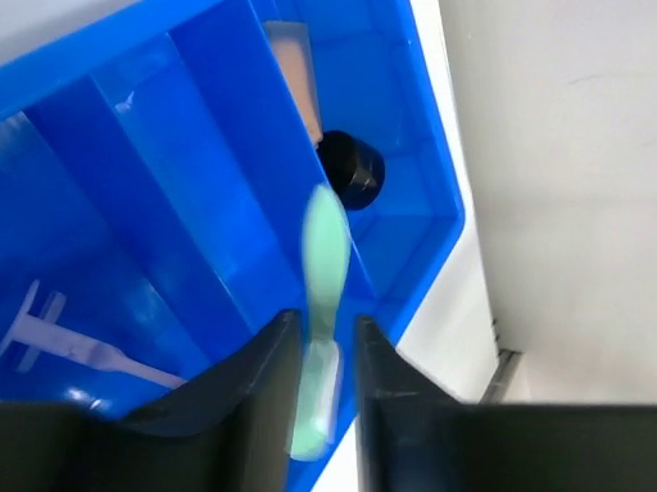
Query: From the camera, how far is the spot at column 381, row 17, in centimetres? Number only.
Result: 27.5
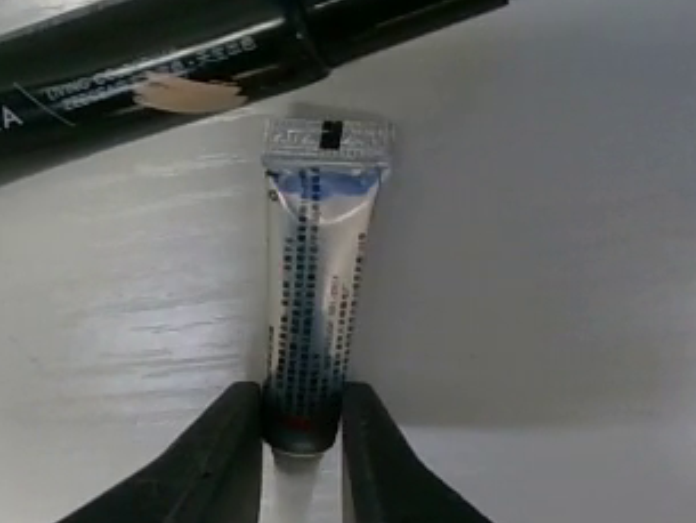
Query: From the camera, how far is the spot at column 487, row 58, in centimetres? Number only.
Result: 12.6
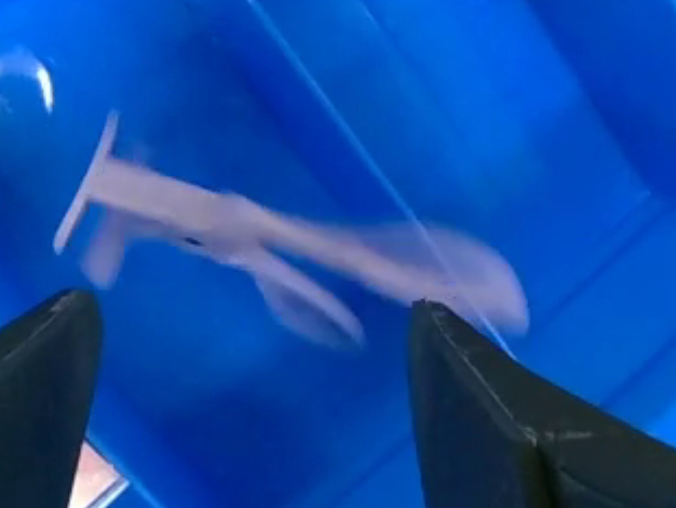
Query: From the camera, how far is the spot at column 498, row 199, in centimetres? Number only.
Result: 25.8
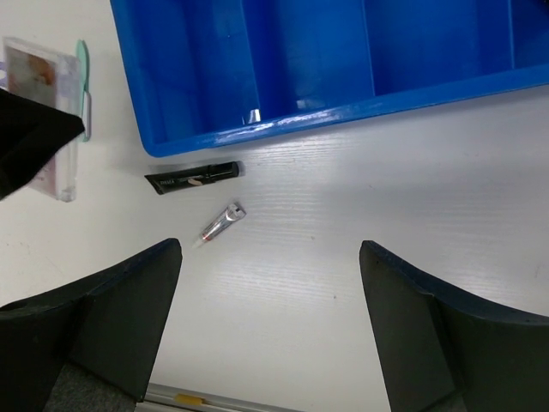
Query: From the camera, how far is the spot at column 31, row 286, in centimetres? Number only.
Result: 44.1
